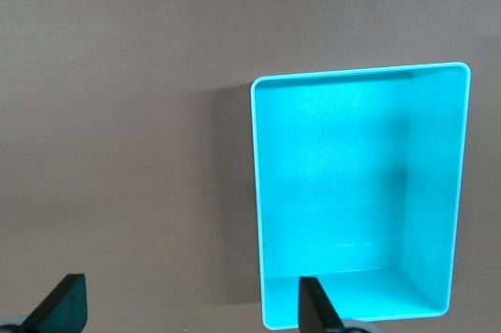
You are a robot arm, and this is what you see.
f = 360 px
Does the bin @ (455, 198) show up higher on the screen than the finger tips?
Yes.
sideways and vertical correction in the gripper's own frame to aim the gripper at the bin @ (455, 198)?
Shift 29.7 centimetres right and 2.6 centimetres down.
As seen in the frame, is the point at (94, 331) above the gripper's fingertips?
No.
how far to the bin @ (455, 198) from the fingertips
Distance is 39.8 centimetres.
